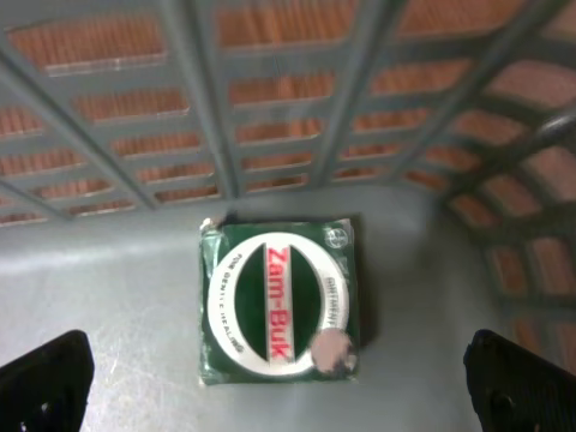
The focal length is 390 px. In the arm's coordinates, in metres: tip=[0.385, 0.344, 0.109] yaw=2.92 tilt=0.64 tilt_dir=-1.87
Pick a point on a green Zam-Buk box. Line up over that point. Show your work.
Green Zam-Buk box: at (279, 299)
Where the gripper would land: (264, 330)
Error right in the picture: about 0.006 m
Error up in the picture: about 0.012 m
Picture right, in the arm's axes = (cos(yaw), sin(yaw)) = (cos(2.92), sin(2.92)) = (-0.976, 0.220)
Picture up, in the arm's axes = (-sin(yaw), cos(yaw)) = (-0.220, -0.976)
Move = error right * picture right + error up * picture up = 0.006 * (-0.976, 0.220) + 0.012 * (-0.220, -0.976) = (-0.008, -0.010) m
Target = tip + move = (0.385, 0.344) + (-0.008, -0.010) = (0.377, 0.334) m
Distance to move = sqrt((-0.008)^2 + (-0.010)^2) = 0.013 m
Lined up already (within 0.02 m)? 0.013 < 0.02, so yes
